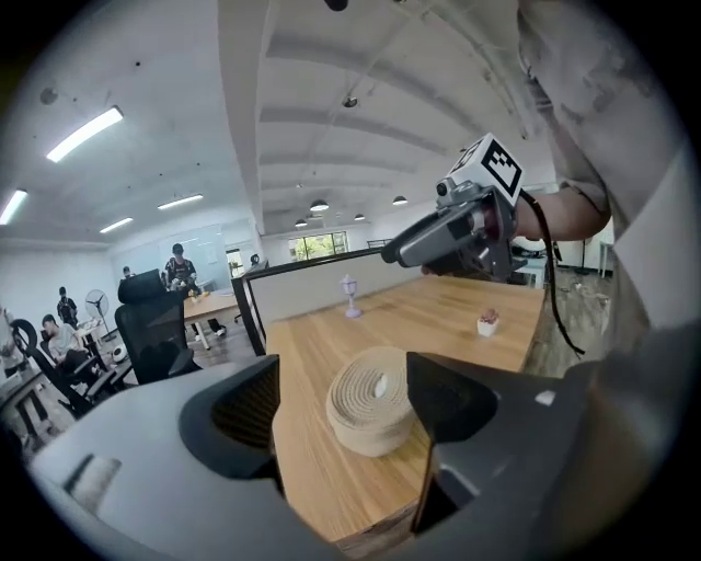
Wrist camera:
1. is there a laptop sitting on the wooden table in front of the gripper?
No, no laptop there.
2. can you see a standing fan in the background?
Yes, there's a standing fan on the left side of the room.
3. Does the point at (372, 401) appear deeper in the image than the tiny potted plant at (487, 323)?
no
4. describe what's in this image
A wrist-view shot of a gripper over a wooden table with a coiled beige roll, a small purple lamp-post-shaped object and a tiny potted plant, with another handheld gripper on the right and people in an office behind.
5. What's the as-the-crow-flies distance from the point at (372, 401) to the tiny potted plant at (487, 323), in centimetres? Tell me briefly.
Roughly 43 centimetres in a straight line.
